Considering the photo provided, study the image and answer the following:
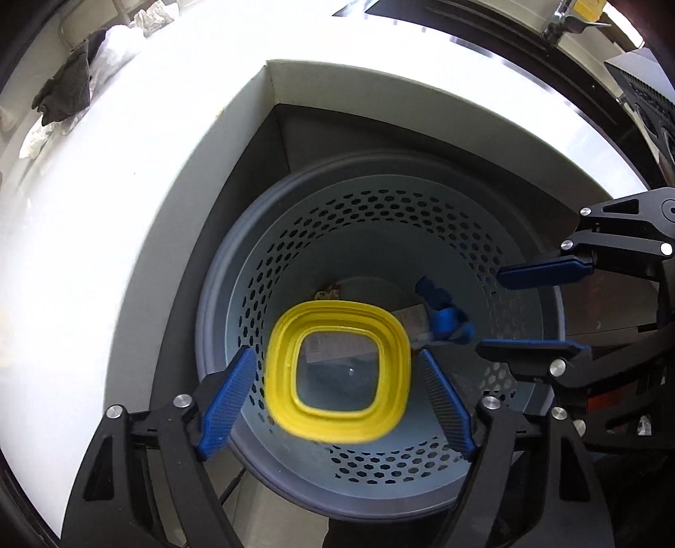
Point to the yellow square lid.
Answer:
[337,374]

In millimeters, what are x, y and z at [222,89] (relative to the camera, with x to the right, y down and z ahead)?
(-60, -101, 98)

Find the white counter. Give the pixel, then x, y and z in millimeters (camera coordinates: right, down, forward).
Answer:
[126,177], at (-101, -50, 85)

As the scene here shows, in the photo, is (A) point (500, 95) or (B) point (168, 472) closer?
(B) point (168, 472)

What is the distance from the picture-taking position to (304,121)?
0.157 meters

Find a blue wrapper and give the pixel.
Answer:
[443, 312]

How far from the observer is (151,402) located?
10.1 centimetres

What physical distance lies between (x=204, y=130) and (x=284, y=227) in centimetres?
10.0

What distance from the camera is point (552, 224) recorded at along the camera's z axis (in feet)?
0.525

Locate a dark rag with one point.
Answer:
[63, 92]

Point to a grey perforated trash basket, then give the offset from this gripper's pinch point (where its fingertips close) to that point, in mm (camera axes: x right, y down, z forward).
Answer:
(498, 235), offset (135, -73, 53)

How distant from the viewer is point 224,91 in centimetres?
9.7

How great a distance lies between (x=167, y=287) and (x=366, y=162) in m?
0.144

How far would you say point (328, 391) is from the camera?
326mm

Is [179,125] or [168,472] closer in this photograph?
[168,472]

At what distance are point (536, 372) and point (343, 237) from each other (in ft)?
0.709

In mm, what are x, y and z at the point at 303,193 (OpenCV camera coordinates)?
(-23, -60, 167)

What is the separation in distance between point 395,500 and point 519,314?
0.606ft

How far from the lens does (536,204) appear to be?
0.150 meters

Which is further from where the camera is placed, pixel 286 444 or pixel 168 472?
pixel 286 444

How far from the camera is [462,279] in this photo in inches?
10.49

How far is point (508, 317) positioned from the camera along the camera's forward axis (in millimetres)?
205
